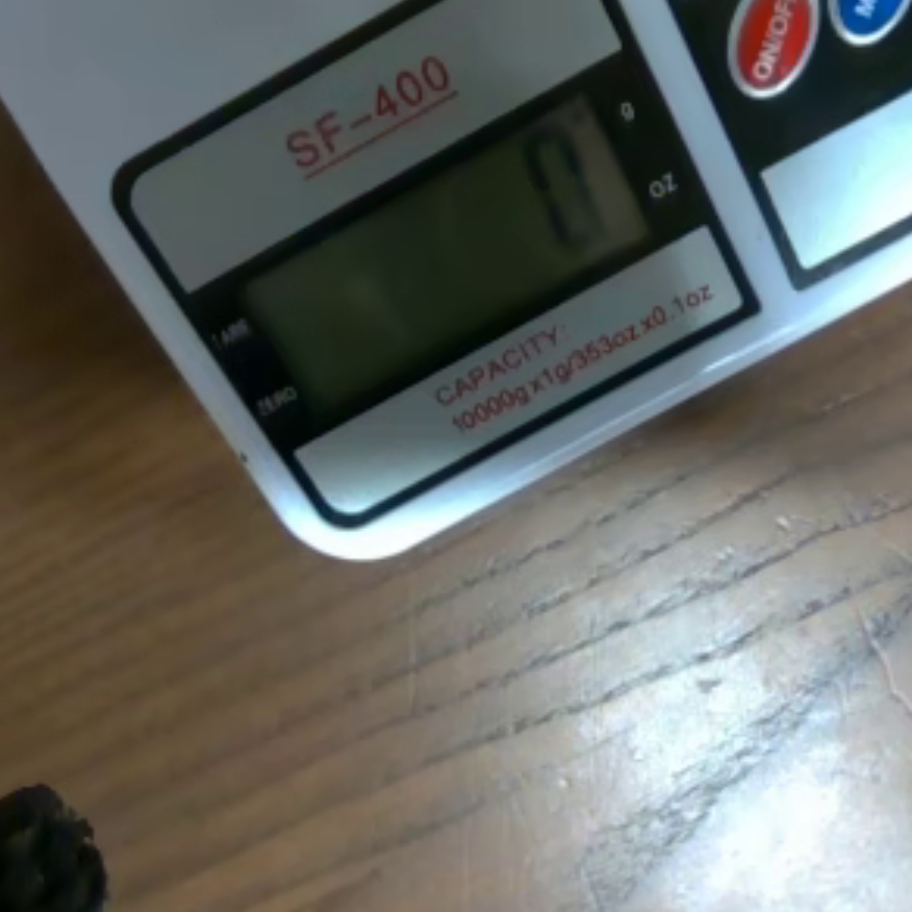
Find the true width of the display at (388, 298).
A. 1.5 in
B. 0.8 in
B
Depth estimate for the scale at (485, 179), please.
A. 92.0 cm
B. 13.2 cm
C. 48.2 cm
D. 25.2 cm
B
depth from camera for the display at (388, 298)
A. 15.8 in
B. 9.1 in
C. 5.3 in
C
